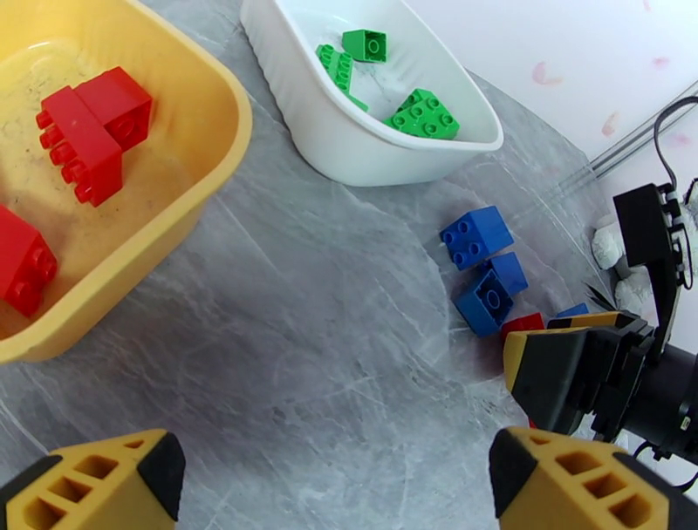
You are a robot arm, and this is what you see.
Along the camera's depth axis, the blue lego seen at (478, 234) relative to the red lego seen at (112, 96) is farther.
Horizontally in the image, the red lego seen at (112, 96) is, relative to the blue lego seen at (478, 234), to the left.
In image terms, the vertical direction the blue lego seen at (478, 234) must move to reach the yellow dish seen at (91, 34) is up.
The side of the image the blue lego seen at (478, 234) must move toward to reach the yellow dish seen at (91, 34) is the left.
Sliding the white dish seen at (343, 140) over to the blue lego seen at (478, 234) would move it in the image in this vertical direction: down.
